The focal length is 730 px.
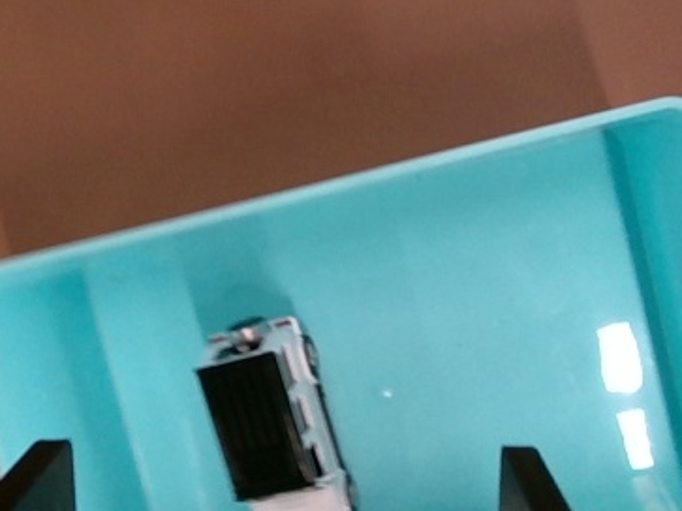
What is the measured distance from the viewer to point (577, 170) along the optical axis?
36.6cm

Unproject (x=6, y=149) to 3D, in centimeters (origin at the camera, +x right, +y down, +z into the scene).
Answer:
(-19.0, -6.0, 40.7)

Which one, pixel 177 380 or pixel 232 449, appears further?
pixel 177 380

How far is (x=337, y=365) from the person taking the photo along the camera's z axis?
402mm

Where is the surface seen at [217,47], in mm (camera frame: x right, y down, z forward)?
(-66, -111, 380)

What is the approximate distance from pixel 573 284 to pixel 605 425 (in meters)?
0.077

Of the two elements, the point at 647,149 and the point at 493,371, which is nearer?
the point at 647,149

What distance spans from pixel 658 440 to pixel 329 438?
0.171 metres

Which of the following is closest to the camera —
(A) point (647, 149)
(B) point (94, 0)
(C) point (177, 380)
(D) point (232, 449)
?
(A) point (647, 149)

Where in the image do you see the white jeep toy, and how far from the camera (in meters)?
[280, 434], 0.355 meters

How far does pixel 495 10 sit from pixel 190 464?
0.300 metres

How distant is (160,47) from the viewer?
15.13 inches

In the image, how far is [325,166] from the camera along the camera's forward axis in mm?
384

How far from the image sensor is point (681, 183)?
0.297 m

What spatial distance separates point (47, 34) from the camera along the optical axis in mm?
392

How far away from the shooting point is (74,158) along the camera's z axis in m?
0.403

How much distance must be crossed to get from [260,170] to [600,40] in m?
0.186

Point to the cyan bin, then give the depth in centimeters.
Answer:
(677, 309), 34.6 centimeters

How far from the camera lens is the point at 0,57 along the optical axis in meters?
0.398
